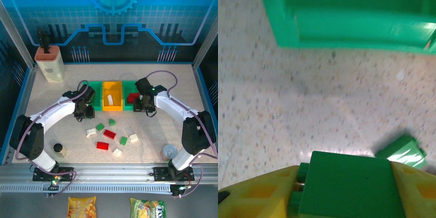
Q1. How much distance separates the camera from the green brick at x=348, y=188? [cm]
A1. approximately 7.3 centimeters

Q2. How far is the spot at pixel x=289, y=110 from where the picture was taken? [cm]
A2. approximately 16.3 centimeters

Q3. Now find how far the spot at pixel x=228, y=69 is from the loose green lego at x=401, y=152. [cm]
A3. approximately 16.8 centimeters

